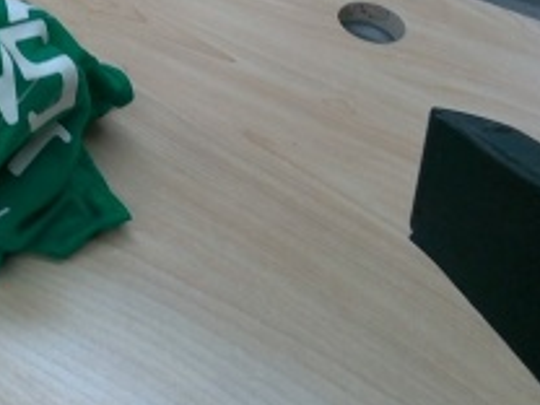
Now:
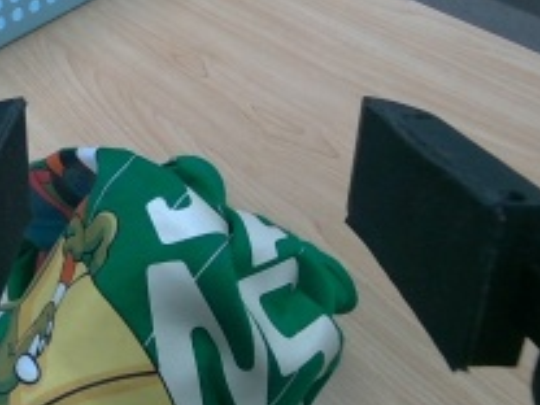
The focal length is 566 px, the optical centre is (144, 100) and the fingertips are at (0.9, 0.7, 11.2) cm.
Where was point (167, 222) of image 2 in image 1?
out of view
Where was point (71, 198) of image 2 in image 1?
out of view
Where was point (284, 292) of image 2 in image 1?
[36, 42]
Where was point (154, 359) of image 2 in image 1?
out of view
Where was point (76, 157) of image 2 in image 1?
out of view
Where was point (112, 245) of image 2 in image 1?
out of view
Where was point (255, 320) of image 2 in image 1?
[6, 49]
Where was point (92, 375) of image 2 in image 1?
out of view
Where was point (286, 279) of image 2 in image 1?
[36, 31]
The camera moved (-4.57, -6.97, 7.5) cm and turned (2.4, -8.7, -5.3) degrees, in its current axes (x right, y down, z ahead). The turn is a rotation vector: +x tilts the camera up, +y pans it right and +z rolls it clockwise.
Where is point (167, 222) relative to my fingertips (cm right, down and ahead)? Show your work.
In image 1: out of view, so can't triangulate
Depth: about 15.0 cm
Right of the camera = (x - centre x) * depth / focal length = (167 - 144) * 15.0 / 566 = 0.6 cm
Down from the camera = (y - centre y) * depth / focal length = (222 - 100) * 15.0 / 566 = 3.2 cm
Offset = (right, down, depth) - fingertips = (0.6, 3.2, 15.0) - (0.9, 0.7, 11.2) = (-0.3, 2.5, 3.8) cm
Between the fingers? no
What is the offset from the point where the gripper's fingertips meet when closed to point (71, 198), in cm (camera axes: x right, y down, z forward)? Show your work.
In image 1: out of view, so can't triangulate
Depth: about 17.9 cm
Right of the camera = (x - centre x) * depth / focal length = (71 - 144) * 17.9 / 566 = -2.3 cm
Down from the camera = (y - centre y) * depth / focal length = (198 - 100) * 17.9 / 566 = 3.1 cm
Offset = (right, down, depth) - fingertips = (-2.3, 3.1, 17.9) - (0.9, 0.7, 11.2) = (-3.2, 2.4, 6.7) cm
Between the fingers? no
